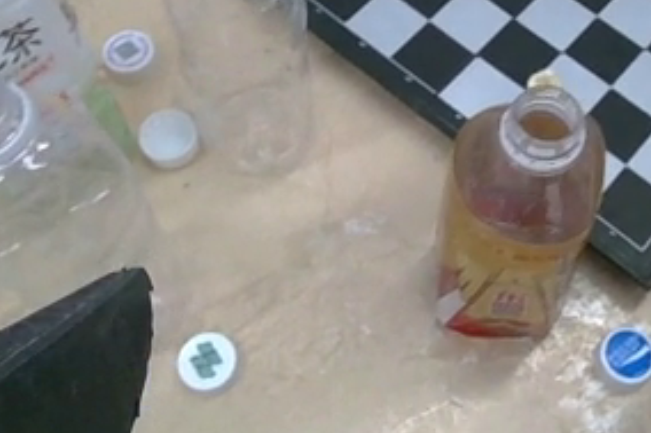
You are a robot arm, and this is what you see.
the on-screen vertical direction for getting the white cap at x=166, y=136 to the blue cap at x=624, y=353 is down
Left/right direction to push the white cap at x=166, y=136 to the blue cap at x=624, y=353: right.
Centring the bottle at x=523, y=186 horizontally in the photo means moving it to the left.
